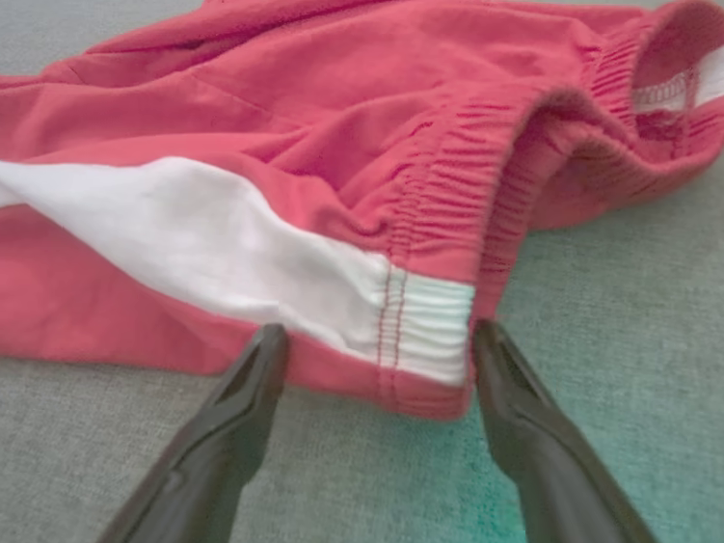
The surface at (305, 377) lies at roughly 4.2in from the camera.
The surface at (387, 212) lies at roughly 4.0in from the camera.
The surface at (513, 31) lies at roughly 6.7in from the camera.
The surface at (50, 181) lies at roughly 4.9in from the camera.
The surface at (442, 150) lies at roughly 4.0in from the camera.
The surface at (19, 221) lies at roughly 5.7in from the camera.
